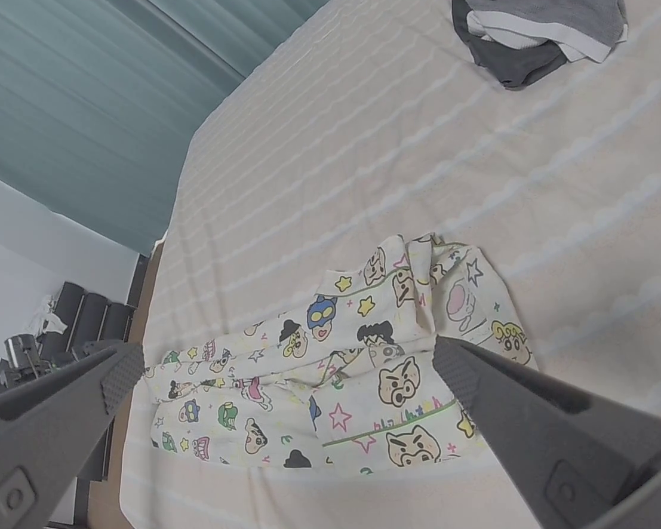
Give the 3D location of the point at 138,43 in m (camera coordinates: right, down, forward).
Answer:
(-0.897, -1.016, 1.030)

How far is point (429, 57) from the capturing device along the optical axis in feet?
1.49

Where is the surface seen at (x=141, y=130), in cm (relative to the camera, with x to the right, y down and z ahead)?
(-106.9, -72.7, 142.9)

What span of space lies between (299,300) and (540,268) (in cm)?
30.8

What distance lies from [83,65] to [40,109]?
1.414 ft

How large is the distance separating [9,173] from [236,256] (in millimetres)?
2130

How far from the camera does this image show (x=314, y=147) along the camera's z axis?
0.58 m

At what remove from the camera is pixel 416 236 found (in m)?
0.37

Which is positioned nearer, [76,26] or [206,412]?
[206,412]

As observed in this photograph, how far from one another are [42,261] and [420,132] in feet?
7.68

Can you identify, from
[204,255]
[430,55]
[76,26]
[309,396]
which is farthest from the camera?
[76,26]

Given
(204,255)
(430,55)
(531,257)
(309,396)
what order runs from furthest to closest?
(204,255)
(430,55)
(309,396)
(531,257)

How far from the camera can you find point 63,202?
1.65 m

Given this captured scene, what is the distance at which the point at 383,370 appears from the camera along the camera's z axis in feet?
1.00

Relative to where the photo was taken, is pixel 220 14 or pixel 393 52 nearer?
pixel 393 52

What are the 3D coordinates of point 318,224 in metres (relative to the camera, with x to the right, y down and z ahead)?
(-0.018, -0.062, 0.492)

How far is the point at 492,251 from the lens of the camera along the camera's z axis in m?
0.31

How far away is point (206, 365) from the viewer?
48.8 centimetres

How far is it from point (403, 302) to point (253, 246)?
367 mm

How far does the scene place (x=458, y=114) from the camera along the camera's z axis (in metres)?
0.38

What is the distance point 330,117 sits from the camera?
0.58 m

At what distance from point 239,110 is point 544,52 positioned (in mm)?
973

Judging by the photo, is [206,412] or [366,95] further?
[366,95]
